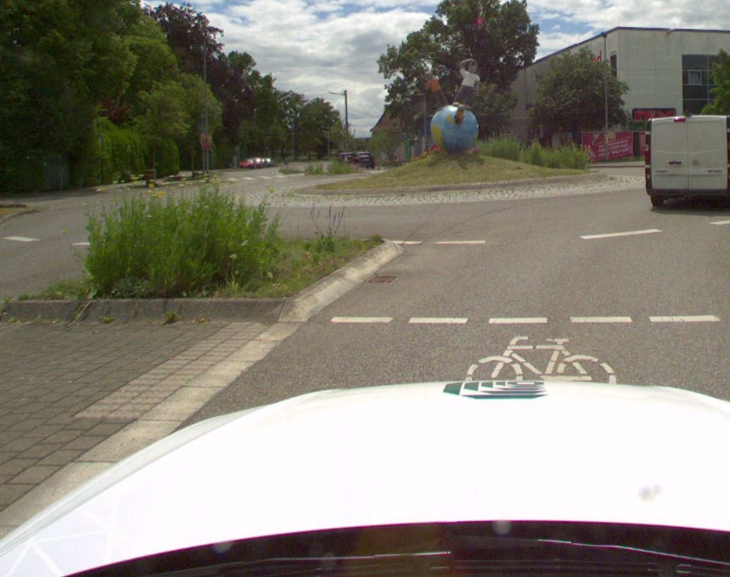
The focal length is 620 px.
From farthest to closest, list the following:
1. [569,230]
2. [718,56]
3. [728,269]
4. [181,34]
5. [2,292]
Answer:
1. [181,34]
2. [718,56]
3. [569,230]
4. [2,292]
5. [728,269]

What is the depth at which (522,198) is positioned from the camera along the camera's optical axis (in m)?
14.9

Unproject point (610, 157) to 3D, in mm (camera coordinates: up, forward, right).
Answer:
(8206, 37996, 16312)

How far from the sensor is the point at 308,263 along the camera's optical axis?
783 centimetres

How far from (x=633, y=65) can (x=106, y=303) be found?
151ft

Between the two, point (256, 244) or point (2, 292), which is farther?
point (2, 292)

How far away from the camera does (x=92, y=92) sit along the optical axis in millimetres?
34680

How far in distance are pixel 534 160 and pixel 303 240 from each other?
685 inches

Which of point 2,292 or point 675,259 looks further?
point 2,292

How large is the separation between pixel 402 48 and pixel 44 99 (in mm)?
36848

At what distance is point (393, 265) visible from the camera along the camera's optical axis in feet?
26.8

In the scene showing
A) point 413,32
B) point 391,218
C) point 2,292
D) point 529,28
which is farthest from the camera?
point 413,32

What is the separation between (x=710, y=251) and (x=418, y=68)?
51.5 meters

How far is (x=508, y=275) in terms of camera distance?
277 inches

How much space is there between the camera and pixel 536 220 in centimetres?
1140

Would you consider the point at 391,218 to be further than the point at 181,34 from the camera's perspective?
No

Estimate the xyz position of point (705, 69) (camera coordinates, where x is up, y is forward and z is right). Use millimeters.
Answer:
(16672, 43182, 27248)

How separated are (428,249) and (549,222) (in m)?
3.11

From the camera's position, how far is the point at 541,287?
6444 millimetres

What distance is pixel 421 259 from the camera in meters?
8.24

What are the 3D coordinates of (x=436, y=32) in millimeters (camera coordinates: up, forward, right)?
(25581, 59706, 7234)

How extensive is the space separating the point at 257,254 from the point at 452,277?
2.28 meters

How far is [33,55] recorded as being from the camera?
2945 centimetres
